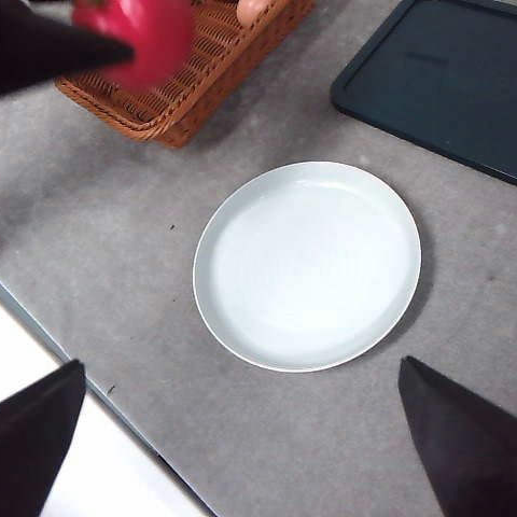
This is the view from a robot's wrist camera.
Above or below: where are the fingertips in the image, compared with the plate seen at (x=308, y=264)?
Below.
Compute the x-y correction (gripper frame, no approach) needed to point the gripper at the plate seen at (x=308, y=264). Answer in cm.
Right 5.5 cm, down 7.9 cm.
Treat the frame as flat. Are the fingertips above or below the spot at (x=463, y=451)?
Above.
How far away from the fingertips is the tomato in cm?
~24.3 cm.
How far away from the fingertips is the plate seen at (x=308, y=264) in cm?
~28.6 cm.
